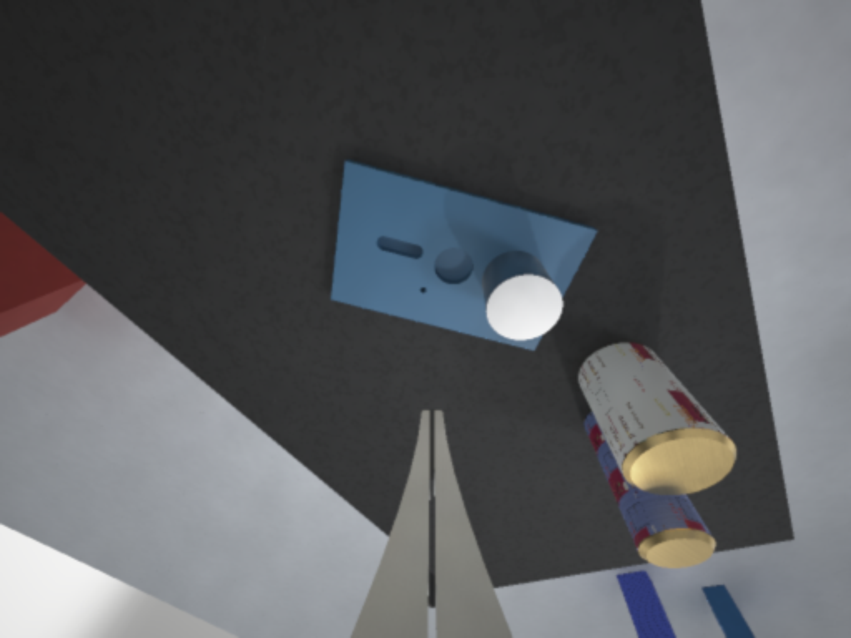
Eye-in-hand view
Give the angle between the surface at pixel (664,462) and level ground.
0 degrees
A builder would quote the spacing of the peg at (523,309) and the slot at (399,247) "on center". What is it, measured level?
100 mm
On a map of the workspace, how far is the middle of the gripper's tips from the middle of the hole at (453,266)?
12 mm
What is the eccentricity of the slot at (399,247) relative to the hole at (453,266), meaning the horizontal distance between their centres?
48 mm
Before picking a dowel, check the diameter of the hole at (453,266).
33 mm
